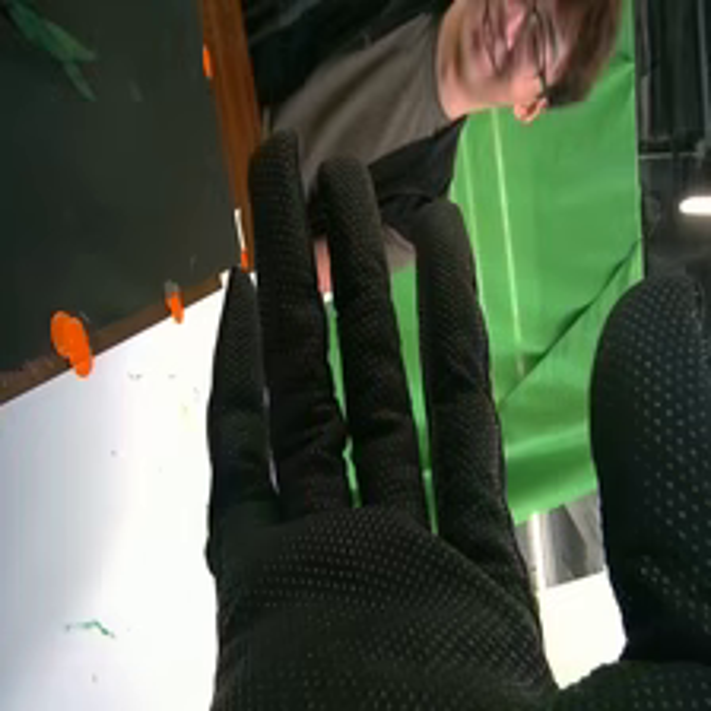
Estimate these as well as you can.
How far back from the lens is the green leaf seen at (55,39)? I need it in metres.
0.191 meters.
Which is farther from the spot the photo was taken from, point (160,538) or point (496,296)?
Point (496,296).
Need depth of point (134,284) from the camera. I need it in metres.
0.225 meters.
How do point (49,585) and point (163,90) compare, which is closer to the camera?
Point (49,585).
